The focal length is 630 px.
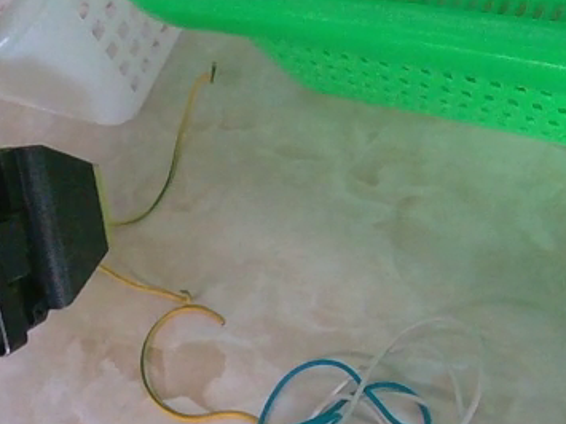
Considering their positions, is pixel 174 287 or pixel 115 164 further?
pixel 115 164

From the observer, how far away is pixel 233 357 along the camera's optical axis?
0.24m

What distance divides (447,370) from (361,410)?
3.3cm

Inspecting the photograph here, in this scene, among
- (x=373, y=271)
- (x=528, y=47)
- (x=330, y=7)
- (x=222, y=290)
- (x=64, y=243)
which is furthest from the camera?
(x=222, y=290)

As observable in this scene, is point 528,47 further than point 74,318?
No

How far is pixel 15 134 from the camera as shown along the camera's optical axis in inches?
14.14

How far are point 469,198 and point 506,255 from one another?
1.04 inches

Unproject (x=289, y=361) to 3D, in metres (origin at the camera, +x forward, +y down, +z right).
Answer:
(0.236, 0.057, 0.002)

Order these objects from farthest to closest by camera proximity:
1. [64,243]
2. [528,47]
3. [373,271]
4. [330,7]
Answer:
[373,271]
[64,243]
[330,7]
[528,47]

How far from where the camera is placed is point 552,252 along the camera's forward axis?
0.716 ft

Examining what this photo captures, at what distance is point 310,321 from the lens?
24.0 cm

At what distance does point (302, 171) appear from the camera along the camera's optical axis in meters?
0.27

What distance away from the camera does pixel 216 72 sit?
1.039 feet

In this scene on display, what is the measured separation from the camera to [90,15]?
259mm

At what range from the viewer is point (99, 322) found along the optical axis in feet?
0.91

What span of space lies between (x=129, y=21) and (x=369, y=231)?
14.3 centimetres

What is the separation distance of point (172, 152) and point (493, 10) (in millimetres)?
152

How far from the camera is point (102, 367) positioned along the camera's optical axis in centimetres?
26.6

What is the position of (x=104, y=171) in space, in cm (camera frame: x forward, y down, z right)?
(31.8, -2.0, -9.1)

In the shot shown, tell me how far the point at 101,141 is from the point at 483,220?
0.649ft

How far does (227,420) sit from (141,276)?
0.265 ft

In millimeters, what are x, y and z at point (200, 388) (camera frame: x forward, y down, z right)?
(244, 71, -33)

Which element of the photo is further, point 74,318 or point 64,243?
point 74,318
